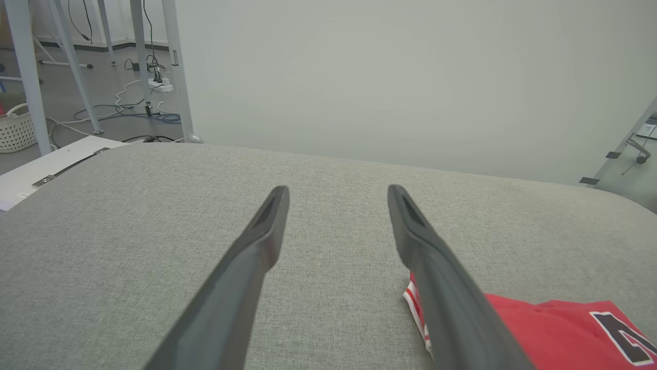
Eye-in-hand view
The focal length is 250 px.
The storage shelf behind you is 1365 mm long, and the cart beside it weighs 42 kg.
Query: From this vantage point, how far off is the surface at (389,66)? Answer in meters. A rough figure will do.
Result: 0.57 m
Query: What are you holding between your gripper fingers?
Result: Nothing
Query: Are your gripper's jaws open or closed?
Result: Your gripper's jaws are open.
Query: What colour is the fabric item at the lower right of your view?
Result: Red with some white and black
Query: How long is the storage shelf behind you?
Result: The storage shelf is 1365 mm long.
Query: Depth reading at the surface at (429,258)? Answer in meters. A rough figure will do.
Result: 0.07 m
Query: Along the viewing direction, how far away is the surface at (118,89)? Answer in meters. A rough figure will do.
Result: 1.63 m
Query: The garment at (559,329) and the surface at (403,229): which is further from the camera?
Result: the garment at (559,329)
